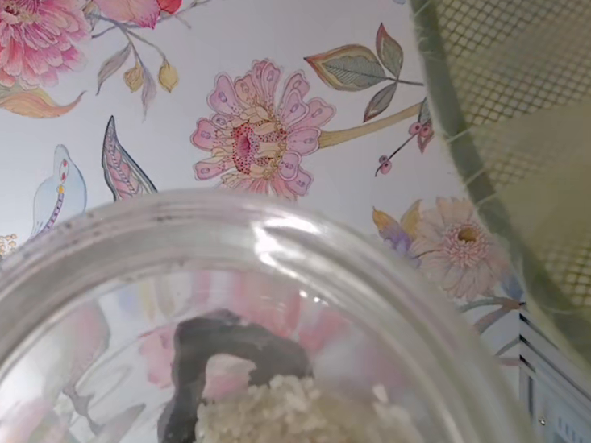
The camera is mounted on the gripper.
Query: what is the distance from camera to pixel (x=116, y=15) minus the distance to pixel (x=544, y=308)
Measure in cm.
Result: Pixel (x=116, y=15) is 28.2 cm farther back.
Query: Report the depth value at pixel (x=110, y=21). Measure in cm.
Result: Roughly 46.8 cm from the viewpoint.
Query: Is pixel (x=224, y=7) less than 100 cm out from the lens?
Result: Yes.
Query: Does pixel (x=478, y=2) lie farther from the camera than pixel (x=264, y=138)?
Result: No.
Query: Pixel (x=361, y=14) is how far from the camera, in cm?
Result: 53.3 cm.
Query: Q: distance between pixel (x=478, y=2) and pixel (x=264, y=138), in cm?
Result: Looks like 36.2 cm.
Query: how far pixel (x=361, y=14) from pixel (x=544, y=308)
Measure in cm.
Result: I get 40.5 cm.
